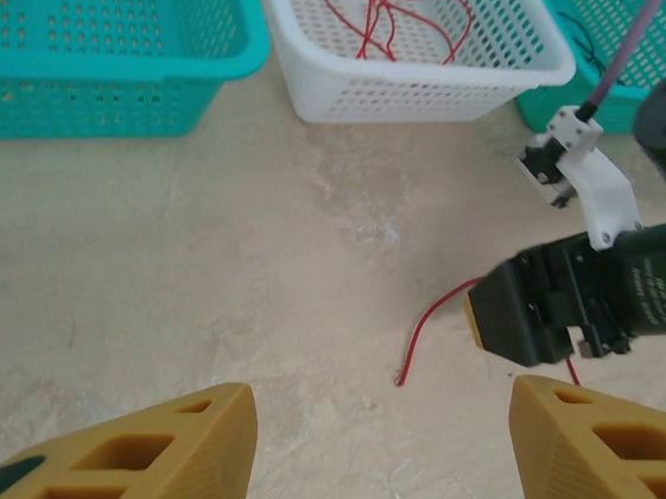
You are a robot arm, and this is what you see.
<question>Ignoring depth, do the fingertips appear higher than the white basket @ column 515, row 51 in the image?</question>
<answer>No.</answer>
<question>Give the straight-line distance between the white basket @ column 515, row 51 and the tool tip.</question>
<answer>42cm.</answer>
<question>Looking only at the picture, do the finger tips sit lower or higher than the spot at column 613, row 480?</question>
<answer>Higher.</answer>
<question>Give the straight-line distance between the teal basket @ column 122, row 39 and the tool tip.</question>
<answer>38cm.</answer>
